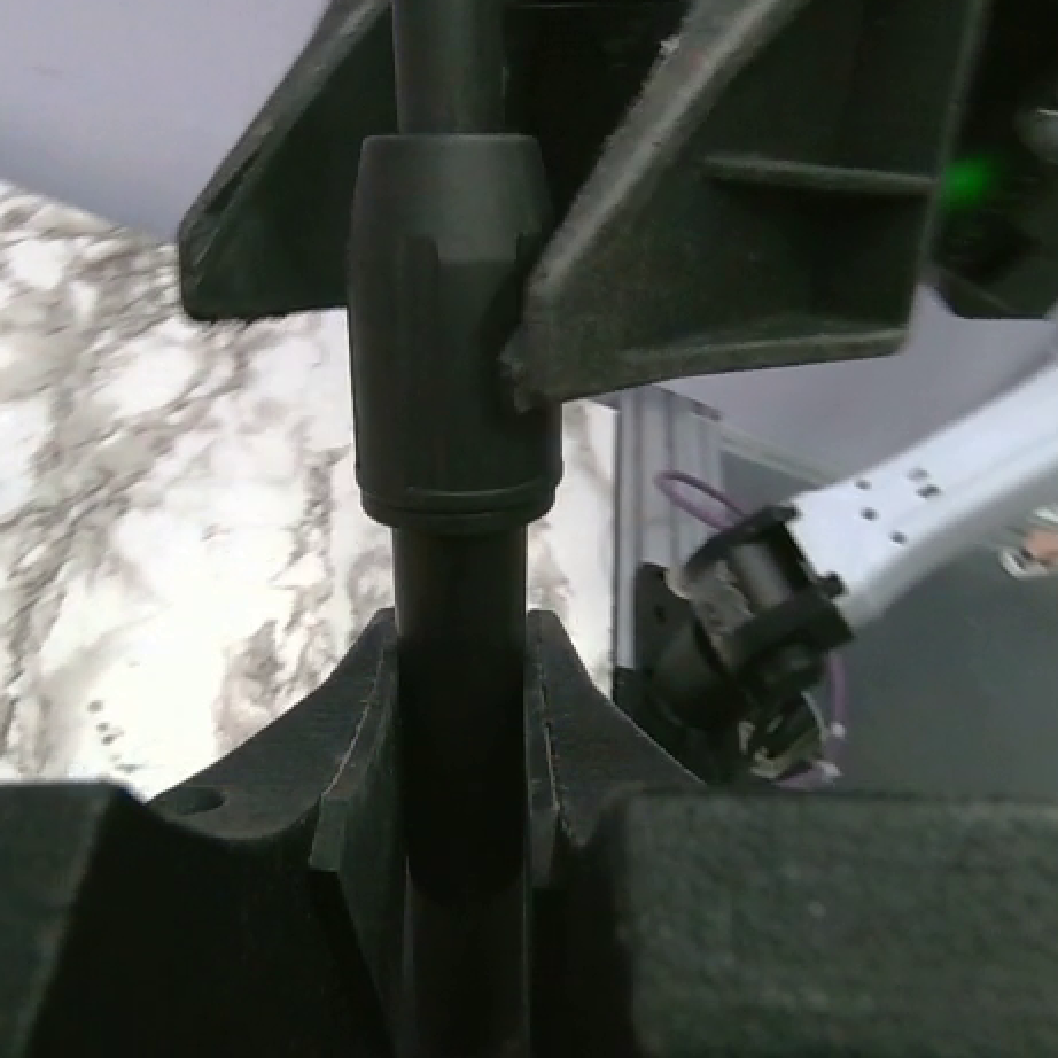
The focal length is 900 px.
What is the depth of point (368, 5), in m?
0.126
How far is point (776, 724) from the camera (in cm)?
55.1
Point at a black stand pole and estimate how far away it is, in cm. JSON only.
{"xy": [450, 214], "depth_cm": 9.1}
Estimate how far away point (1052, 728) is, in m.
0.692
